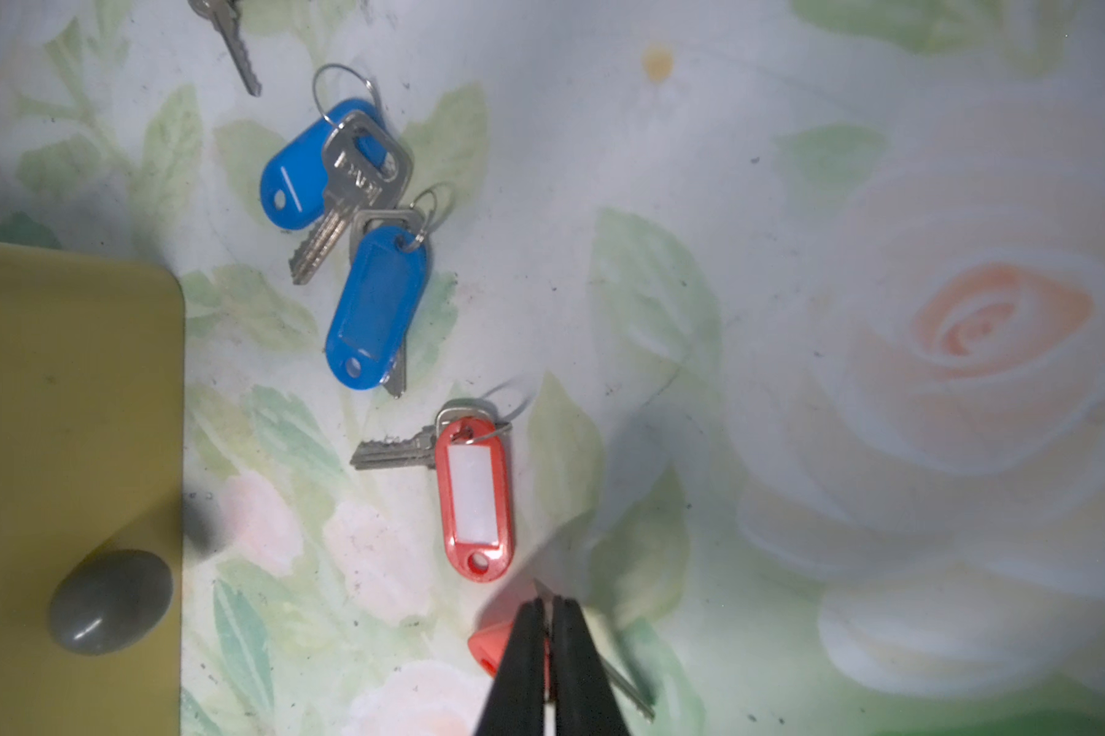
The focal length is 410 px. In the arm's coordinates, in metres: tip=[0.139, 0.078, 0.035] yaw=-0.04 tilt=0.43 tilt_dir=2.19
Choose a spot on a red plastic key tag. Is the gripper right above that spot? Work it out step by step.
Red plastic key tag: pixel (468, 448)
Spot straight below the gripper: (566, 549)
Error right in the picture ≈ -0.029 m
Error up in the picture ≈ 0.028 m
Picture right, in the arm's axes = (cos(yaw), sin(yaw)) = (cos(-0.04), sin(-0.04)) = (0.999, -0.040)
Picture up, in the arm's axes = (-sin(yaw), cos(yaw)) = (0.040, 0.999)
Move = error right · picture right + error up · picture up = -0.029 · (0.999, -0.040) + 0.028 · (0.040, 0.999) = (-0.028, 0.029) m
Target = tip + move = (0.139, 0.078) + (-0.028, 0.029) = (0.111, 0.107) m
Distance to move = √((-0.028)² + 0.029²) = 0.040 m
Lined up (within 0.02 m)? 0.040 ≥ 0.02, so no
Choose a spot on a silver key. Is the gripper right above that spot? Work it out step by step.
Silver key: pixel (362, 187)
Spot straight below the gripper: (566, 549)
Error right in the picture ≈ -0.063 m
Error up in the picture ≈ 0.100 m
Picture right, in the arm's axes = (cos(yaw), sin(yaw)) = (cos(-0.04), sin(-0.04)) = (0.999, -0.040)
Picture up, in the arm's axes = (-sin(yaw), cos(yaw)) = (0.040, 0.999)
Move = error right · picture right + error up · picture up = -0.063 · (0.999, -0.040) + 0.100 · (0.040, 0.999) = (-0.059, 0.102) m
Target = tip + move = (0.139, 0.078) + (-0.059, 0.102) = (0.080, 0.180) m
Distance to move = √((-0.059)² + 0.102²) = 0.118 m
Lined up (within 0.02 m)? 0.118 ≥ 0.02, so no
